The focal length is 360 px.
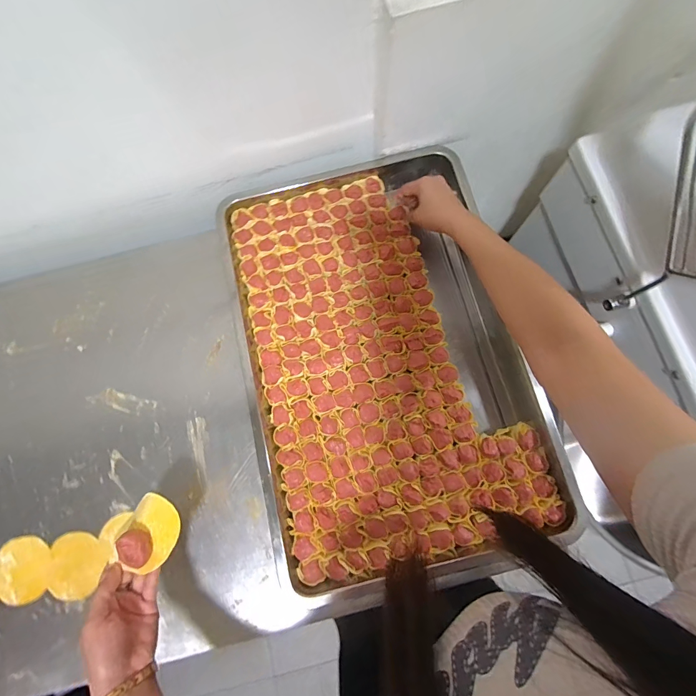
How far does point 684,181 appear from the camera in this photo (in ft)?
1.212

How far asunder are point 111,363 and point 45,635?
0.365 m

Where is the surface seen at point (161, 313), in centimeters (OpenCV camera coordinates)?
(-30.2, -5.6, 58.1)

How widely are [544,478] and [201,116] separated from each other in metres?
0.832

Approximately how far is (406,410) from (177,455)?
33.8 centimetres

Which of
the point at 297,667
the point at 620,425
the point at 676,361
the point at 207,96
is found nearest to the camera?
the point at 620,425

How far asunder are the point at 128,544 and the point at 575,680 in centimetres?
40.7

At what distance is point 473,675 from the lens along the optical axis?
0.219m

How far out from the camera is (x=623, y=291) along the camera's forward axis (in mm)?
504

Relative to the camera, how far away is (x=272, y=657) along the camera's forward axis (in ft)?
3.638

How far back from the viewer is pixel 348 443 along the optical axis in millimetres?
489

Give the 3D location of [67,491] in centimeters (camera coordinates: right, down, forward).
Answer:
(-40.4, 20.7, 51.7)

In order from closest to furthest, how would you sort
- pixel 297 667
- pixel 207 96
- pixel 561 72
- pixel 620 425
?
pixel 620 425, pixel 561 72, pixel 207 96, pixel 297 667

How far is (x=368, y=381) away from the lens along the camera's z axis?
508 millimetres

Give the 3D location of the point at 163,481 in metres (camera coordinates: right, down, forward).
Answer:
(-0.267, 0.192, 0.519)

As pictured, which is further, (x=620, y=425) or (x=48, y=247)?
(x=48, y=247)

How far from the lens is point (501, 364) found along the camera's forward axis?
52.8 cm

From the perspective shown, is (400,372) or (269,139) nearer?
(400,372)

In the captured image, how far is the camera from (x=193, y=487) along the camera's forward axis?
513 millimetres

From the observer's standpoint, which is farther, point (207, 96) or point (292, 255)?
point (207, 96)

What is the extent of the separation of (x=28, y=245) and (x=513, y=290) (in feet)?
2.757

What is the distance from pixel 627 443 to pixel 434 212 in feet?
1.135

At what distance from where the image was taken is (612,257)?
514 millimetres
